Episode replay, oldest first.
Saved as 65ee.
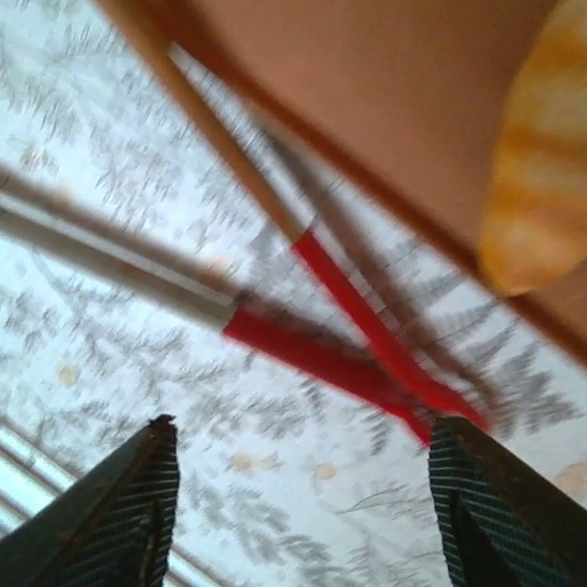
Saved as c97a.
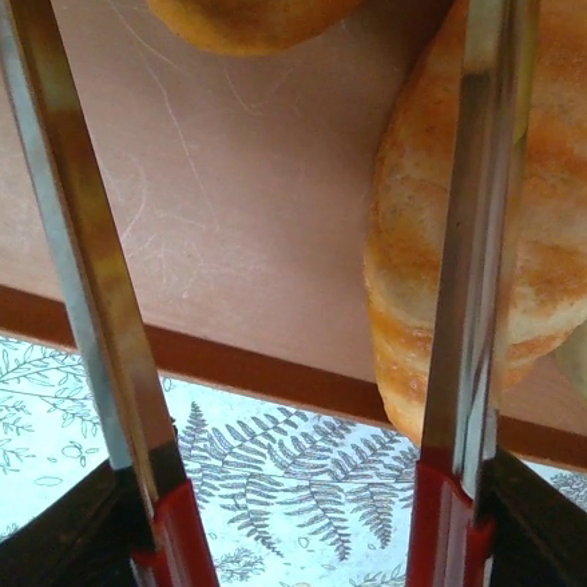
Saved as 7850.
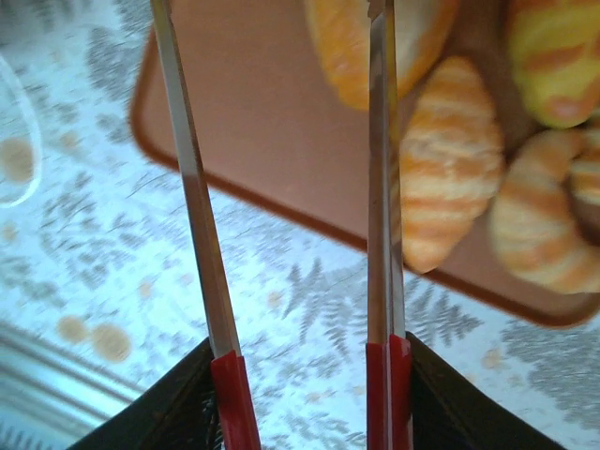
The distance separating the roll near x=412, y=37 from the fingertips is 19 cm.
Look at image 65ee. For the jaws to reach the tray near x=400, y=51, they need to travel 4 cm to the right, 6 cm up and 13 cm forward.
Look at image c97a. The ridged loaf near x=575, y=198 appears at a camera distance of 11 cm.
